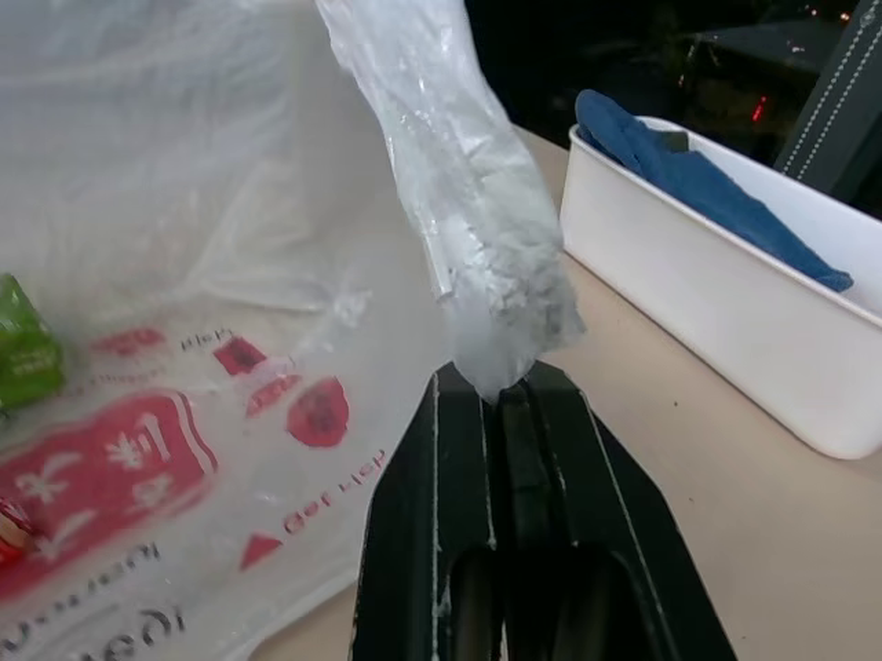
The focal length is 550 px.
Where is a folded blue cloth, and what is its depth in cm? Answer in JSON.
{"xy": [691, 174], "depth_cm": 35.4}
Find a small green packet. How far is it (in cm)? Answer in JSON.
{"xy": [24, 346], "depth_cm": 24.7}
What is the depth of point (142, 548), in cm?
20.6
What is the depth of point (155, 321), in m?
0.296
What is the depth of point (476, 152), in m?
0.083
